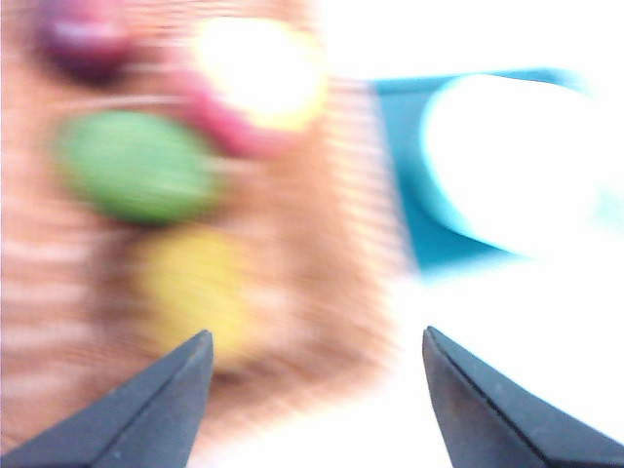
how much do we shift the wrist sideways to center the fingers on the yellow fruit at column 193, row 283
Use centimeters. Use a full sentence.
The sideways correction needed to align the end effector with the yellow fruit at column 193, row 283 is 6.1 centimeters to the left.

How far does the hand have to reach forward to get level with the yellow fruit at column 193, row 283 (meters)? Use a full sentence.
The gripper's remaining advance to be level with the yellow fruit at column 193, row 283 is 0.086 meters.

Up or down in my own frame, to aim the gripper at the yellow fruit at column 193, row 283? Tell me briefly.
It's down.

